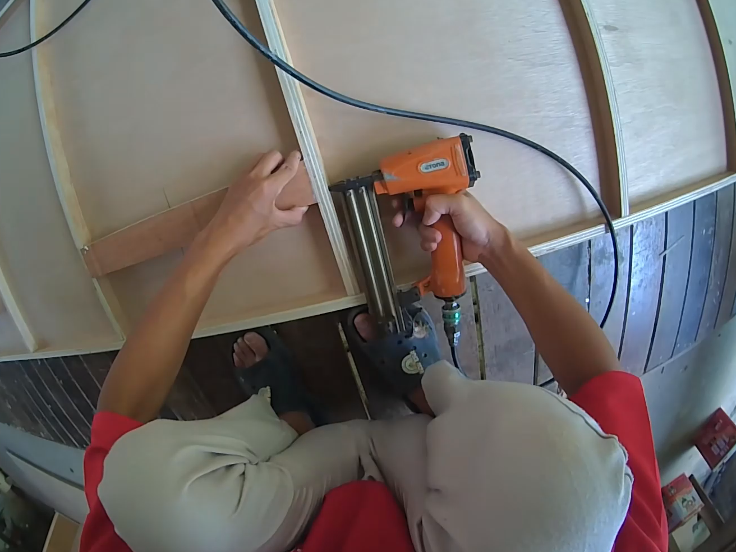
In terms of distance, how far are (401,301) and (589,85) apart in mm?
421

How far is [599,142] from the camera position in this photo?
40.3 cm

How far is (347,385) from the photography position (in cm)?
58.2

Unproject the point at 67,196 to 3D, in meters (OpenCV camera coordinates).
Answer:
(-0.508, -0.121, 0.408)

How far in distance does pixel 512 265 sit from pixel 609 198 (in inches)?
9.82

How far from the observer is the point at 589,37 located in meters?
0.33

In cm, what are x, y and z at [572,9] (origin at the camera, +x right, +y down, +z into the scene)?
(31.0, -37.1, 31.9)

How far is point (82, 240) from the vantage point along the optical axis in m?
0.44

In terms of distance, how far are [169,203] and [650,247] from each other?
2.705 ft

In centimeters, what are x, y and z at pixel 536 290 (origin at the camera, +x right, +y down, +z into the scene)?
(18.4, 1.9, 34.5)

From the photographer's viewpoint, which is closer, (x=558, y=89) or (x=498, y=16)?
(x=498, y=16)

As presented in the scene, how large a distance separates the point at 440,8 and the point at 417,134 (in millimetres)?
183

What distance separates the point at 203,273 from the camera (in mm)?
335

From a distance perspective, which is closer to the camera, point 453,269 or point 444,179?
point 444,179

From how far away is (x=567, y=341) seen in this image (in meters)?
0.32

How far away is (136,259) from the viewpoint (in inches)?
17.07

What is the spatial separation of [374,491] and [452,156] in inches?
13.74

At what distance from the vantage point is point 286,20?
0.35 meters

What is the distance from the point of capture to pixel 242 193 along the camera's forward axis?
13.91 inches

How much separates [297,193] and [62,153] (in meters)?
0.45
